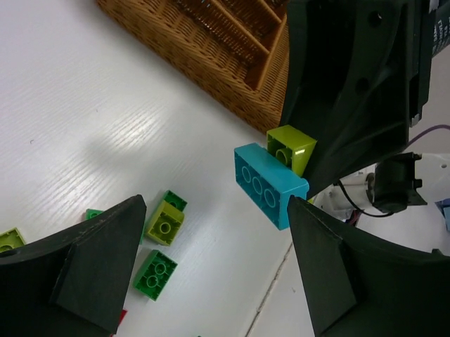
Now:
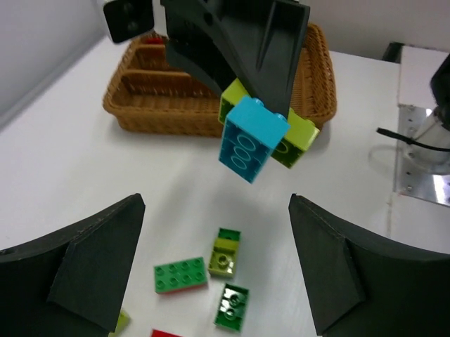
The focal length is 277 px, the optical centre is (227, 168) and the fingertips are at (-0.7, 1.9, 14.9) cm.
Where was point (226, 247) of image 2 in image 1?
[173, 217]
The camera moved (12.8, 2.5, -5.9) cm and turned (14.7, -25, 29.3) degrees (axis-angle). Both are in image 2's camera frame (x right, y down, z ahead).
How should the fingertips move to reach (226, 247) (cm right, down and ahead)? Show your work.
In image 1: (173, 217)
Lens distortion: small
Without the rotation = (173, 217) rotated by (-14.7, 25, -29.3) degrees = (347, 287)
Parallax in x = 347 - 226 = 121 px
Pixels from centre = 347 - 227 = 120 px
Depth = (focal length * move right - pixels from centre * move ahead) / parallax = (277 * 12.8 - 120 * (-5.9)) / 121 = (3545.6 - (-708)) / 121 = 4253.6 / 121 = 35.2 cm
Right of the camera = (x - centre x) * depth / focal length = (226 - 227) * 35.2 / 277 = -0.1 cm
Down from the camera = (y - centre y) * depth / focal length = (247 - 168) * 35.2 / 277 = 10.0 cm
Offset = (right, down, depth) - fingertips = (-0.1, 10.0, 35.2) - (-0.7, 1.9, 14.9) = (0.6, 8.1, 20.3) cm
Would closing now pinch that exact spot? no
